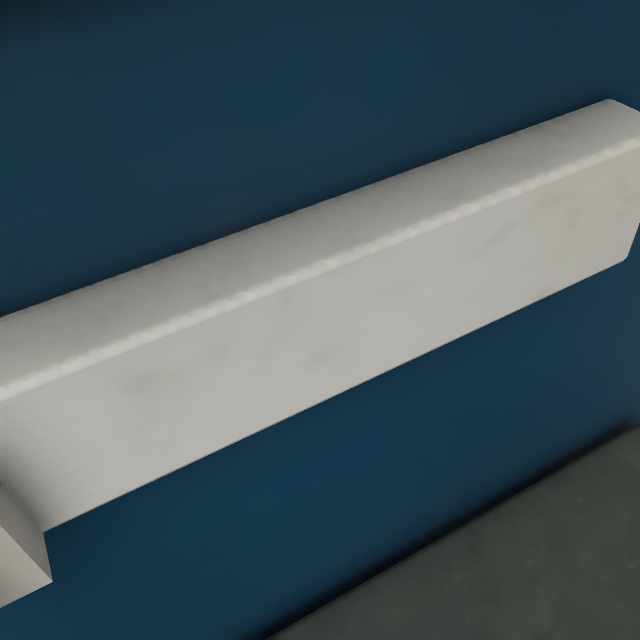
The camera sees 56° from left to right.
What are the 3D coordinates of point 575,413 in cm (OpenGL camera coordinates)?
(20.1, -7.4, -47.7)

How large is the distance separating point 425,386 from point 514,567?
20.0 centimetres

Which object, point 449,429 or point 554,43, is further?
point 449,429

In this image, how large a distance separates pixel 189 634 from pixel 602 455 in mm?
355

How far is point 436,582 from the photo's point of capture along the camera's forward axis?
0.446 metres

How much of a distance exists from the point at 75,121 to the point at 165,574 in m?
0.256

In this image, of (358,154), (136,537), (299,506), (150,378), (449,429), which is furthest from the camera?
(449,429)

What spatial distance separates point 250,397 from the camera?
0.220 metres

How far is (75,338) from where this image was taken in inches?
7.12

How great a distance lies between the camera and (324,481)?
1.161ft

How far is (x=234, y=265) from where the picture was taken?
200 mm

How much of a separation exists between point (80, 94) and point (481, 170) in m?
0.143

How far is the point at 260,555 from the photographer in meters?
0.372

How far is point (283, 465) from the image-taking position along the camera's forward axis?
323 millimetres

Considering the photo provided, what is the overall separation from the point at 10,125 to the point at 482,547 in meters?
0.429

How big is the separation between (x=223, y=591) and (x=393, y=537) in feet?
0.455

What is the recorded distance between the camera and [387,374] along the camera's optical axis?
31.7 cm

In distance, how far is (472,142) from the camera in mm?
244

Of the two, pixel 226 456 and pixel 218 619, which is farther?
pixel 218 619

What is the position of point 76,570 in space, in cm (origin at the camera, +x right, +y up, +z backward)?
(-11.7, -12.1, -29.2)

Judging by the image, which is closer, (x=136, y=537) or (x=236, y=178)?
(x=236, y=178)

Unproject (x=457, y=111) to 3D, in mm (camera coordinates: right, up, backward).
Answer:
(52, 79, -231)

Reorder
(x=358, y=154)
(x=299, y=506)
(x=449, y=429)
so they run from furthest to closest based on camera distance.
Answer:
(x=449, y=429), (x=299, y=506), (x=358, y=154)
